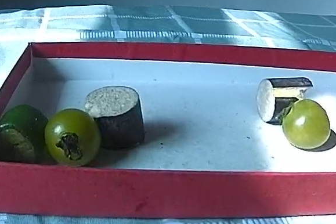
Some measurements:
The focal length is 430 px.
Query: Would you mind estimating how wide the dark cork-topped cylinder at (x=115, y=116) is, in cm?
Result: roughly 2.9 centimetres
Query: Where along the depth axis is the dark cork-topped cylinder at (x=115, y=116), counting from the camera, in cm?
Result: roughly 26.0 centimetres
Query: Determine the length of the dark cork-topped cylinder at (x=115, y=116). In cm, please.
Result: roughly 4.2 centimetres
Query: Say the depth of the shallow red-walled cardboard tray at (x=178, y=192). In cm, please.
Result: roughly 21.2 centimetres
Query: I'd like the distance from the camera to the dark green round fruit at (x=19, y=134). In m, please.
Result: roughly 0.241 metres
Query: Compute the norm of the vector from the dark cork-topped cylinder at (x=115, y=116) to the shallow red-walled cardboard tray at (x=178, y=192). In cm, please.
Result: roughly 7.0 centimetres
